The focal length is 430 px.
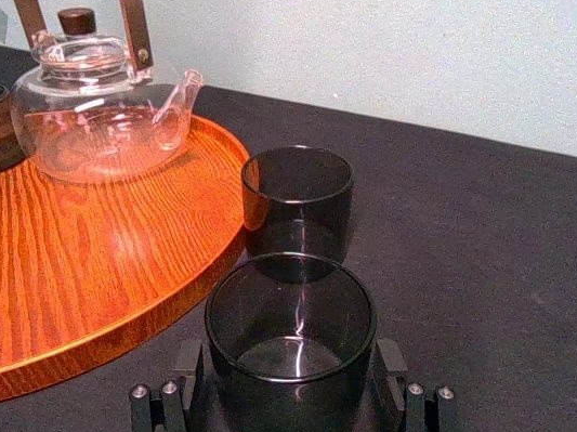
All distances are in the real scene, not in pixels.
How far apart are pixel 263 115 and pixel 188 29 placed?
16.7 cm

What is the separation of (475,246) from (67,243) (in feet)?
0.88

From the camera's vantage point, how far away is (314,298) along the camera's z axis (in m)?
0.20

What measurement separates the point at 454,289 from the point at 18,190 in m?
0.33

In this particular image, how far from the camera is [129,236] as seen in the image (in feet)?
0.93

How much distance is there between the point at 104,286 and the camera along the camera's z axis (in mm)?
244

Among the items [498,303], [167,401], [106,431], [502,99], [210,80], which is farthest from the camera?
[210,80]

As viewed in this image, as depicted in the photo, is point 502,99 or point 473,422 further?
point 502,99

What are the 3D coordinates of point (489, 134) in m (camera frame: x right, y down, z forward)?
(0.193, -0.078, 0.415)

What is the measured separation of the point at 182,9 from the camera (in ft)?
1.69

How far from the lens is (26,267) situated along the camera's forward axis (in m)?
0.26

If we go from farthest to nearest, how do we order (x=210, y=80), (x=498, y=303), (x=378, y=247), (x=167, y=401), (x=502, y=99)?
1. (x=210, y=80)
2. (x=502, y=99)
3. (x=378, y=247)
4. (x=498, y=303)
5. (x=167, y=401)

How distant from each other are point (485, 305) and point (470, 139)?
215 millimetres

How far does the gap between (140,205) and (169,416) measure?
20.1 cm

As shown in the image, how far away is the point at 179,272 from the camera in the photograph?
0.25m

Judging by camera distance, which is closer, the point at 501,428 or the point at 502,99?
the point at 501,428

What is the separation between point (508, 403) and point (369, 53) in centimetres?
34.5

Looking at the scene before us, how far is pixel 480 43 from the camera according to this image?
38.0cm

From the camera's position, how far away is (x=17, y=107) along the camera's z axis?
31.5 centimetres

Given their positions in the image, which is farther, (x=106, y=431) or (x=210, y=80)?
(x=210, y=80)

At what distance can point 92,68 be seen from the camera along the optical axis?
306 mm

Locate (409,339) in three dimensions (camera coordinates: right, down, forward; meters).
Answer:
(0.062, 0.063, 0.219)

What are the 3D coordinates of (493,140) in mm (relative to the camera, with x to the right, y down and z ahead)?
(190, -70, 403)
